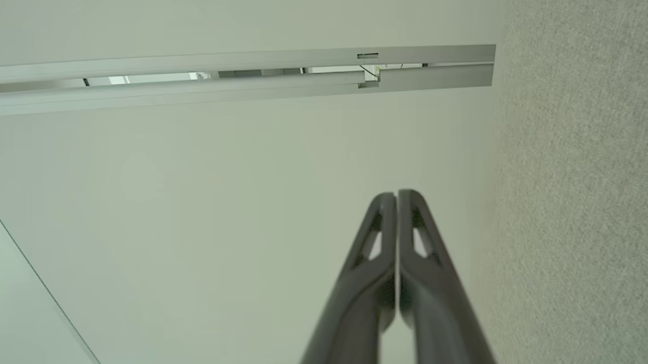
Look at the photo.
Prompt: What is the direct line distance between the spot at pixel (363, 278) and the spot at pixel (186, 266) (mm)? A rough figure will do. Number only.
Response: 995

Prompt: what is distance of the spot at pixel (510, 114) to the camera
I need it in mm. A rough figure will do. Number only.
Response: 338

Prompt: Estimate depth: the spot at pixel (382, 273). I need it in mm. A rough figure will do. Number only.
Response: 80

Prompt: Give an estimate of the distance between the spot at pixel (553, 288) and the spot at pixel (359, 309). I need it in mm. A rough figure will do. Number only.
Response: 250

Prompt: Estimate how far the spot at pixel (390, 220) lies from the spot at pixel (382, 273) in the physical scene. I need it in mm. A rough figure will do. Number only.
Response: 17

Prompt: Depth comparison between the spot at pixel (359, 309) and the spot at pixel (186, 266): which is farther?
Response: spot at pixel (186, 266)

